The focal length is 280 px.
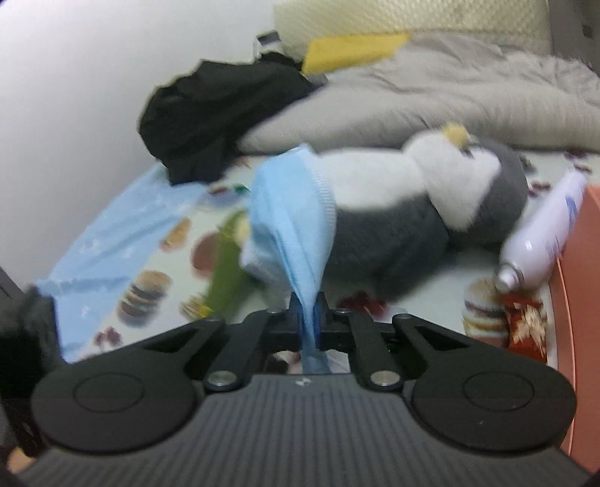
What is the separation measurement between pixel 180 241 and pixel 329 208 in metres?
0.365

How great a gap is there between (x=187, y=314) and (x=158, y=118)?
516 mm

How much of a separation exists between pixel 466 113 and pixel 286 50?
163.4 cm

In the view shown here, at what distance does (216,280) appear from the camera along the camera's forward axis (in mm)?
296

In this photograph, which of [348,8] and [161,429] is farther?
[348,8]

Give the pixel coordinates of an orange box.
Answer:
(585, 300)

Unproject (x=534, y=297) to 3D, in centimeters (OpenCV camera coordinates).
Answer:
(23.3, 6.8, 20.5)

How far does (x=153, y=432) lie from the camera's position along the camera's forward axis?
0.035 m

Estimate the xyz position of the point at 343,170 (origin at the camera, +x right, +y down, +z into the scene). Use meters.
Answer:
(0.037, -0.059, 0.265)

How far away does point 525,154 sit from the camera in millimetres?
379

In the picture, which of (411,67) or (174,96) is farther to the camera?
(411,67)

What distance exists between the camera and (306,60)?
1.410 m

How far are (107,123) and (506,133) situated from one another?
1.454m

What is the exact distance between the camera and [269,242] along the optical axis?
0.150 meters

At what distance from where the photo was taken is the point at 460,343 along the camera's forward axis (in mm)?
67

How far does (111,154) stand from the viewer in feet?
3.397

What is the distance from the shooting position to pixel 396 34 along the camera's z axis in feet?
4.225

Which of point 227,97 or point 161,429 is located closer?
point 161,429
